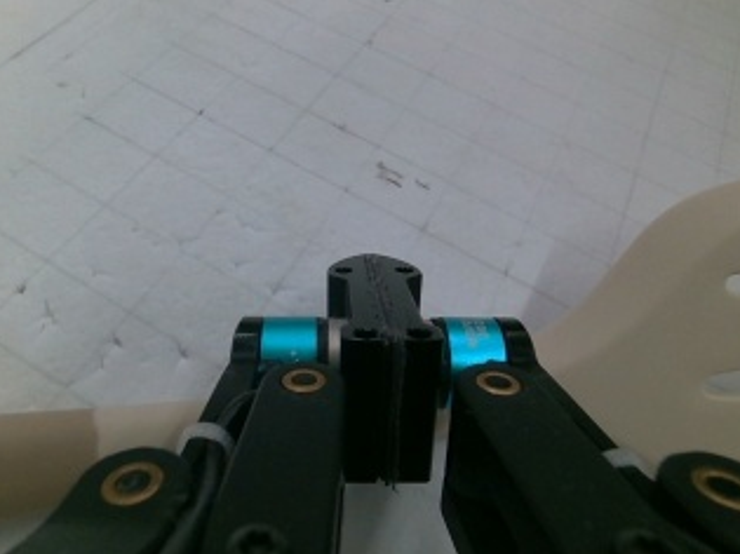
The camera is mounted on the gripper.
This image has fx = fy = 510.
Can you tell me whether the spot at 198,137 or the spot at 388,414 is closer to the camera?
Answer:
spot at 388,414
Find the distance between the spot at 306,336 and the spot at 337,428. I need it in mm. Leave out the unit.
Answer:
21
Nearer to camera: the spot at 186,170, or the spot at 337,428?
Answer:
spot at 337,428
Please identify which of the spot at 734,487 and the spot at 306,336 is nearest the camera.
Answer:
spot at 734,487
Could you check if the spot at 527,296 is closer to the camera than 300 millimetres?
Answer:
Yes
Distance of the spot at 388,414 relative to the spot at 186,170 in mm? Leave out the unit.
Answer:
90
